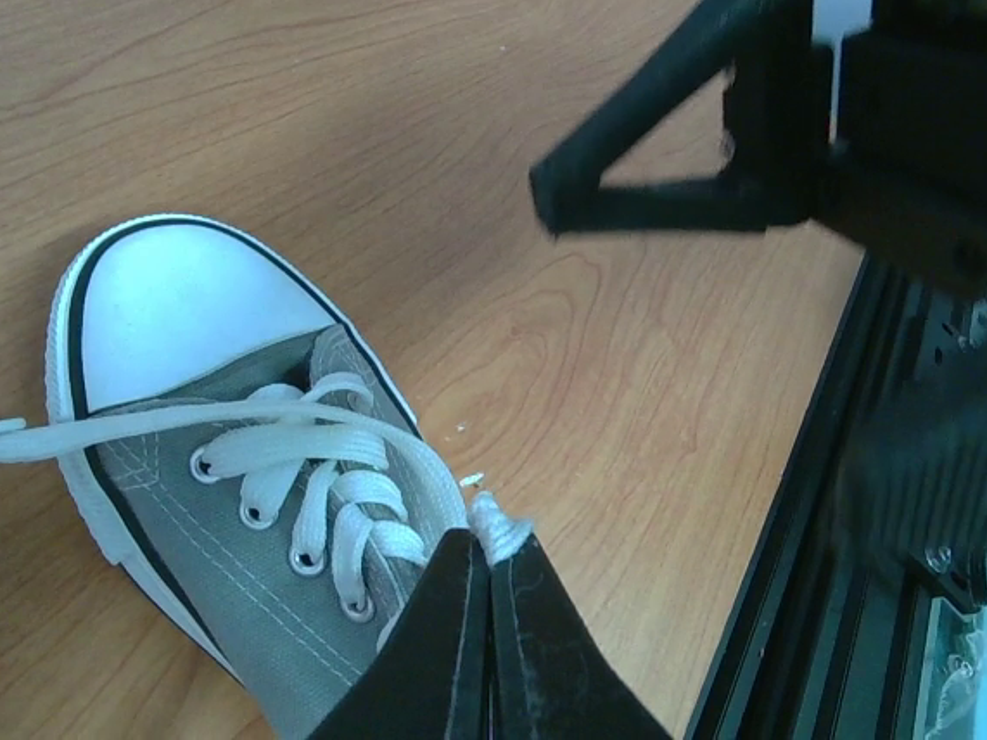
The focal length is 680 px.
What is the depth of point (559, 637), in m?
0.064
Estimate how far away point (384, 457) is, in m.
0.175
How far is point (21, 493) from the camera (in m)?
0.177
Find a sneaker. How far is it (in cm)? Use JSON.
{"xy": [234, 438], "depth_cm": 15.8}
